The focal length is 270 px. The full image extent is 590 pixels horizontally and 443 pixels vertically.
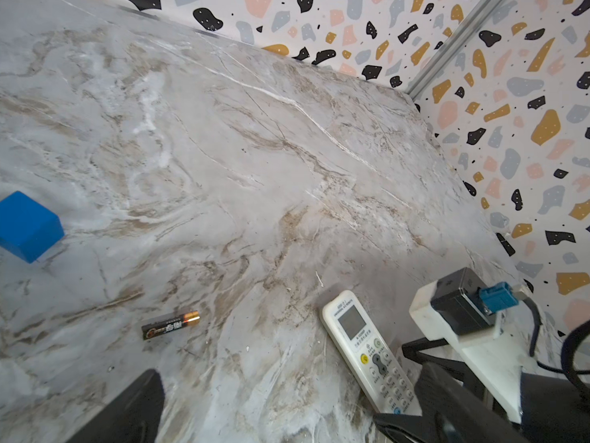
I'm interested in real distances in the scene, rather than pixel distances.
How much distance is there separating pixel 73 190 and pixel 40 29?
0.20 m

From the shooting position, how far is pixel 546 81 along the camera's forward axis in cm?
56.0

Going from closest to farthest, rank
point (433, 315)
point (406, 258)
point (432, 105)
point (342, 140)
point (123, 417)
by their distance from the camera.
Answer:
point (123, 417), point (433, 315), point (406, 258), point (342, 140), point (432, 105)

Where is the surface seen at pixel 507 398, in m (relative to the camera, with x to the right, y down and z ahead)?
(0.151, 0.118, 0.189)

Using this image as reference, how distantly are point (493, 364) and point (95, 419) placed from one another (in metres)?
0.25

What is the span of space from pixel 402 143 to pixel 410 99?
213 millimetres

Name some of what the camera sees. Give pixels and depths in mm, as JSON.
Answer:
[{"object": "blue cube", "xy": [20, 226], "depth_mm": 178}]

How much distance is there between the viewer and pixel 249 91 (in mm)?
414

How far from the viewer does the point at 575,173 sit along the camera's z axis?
0.54 m

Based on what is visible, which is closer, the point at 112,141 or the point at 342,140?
the point at 112,141

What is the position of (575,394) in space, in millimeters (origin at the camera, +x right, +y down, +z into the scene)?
(187, 108, 180)

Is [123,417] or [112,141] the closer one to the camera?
[123,417]

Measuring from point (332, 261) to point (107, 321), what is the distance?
9.16 inches

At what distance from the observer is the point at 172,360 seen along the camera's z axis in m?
0.21

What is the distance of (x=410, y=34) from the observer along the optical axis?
0.62 metres

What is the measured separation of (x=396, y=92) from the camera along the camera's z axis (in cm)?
69.0

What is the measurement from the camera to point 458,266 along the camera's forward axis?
458 millimetres

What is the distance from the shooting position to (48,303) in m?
0.19
